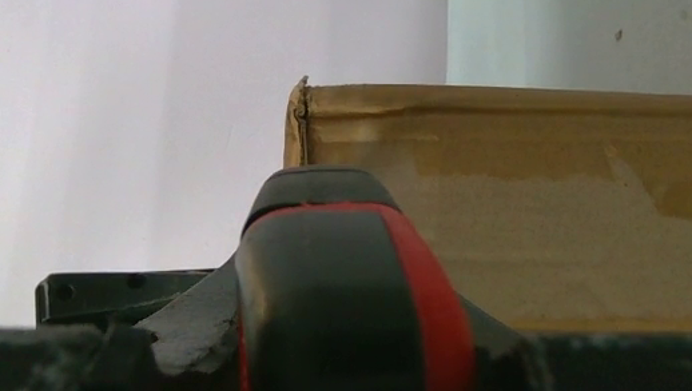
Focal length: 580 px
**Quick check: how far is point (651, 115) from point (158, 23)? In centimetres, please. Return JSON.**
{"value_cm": 85.3}

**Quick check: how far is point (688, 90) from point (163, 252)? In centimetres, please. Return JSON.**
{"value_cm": 74.3}

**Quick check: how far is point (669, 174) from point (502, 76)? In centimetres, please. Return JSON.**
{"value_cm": 42.5}

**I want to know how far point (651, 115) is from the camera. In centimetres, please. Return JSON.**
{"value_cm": 22.6}

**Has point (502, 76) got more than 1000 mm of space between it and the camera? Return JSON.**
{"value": false}

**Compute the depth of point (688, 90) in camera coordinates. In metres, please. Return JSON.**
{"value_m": 0.321}

